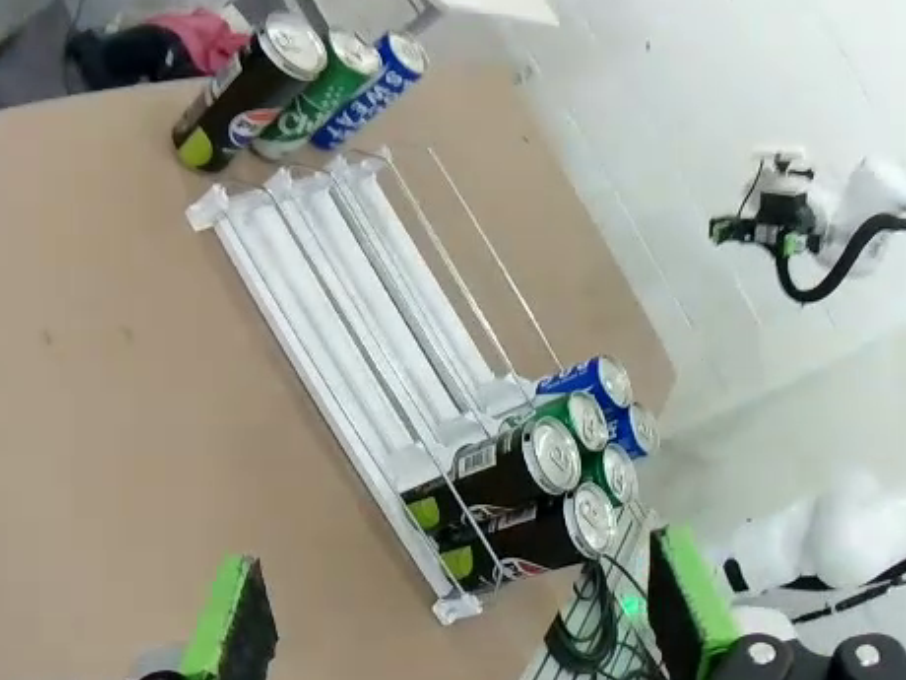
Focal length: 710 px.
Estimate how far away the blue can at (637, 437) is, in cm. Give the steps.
Actual size ≈ 4.6 cm
Edges: (624, 410), (647, 456)
Size in pixels = √((647 − 624)² + (456 − 410)²) = 51 px
Distance = focal length × actual size / size in pixels = 710 × 4.6 / 51 = 64.0 cm
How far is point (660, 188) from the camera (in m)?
2.015
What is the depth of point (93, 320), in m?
0.412
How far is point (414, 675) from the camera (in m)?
0.496
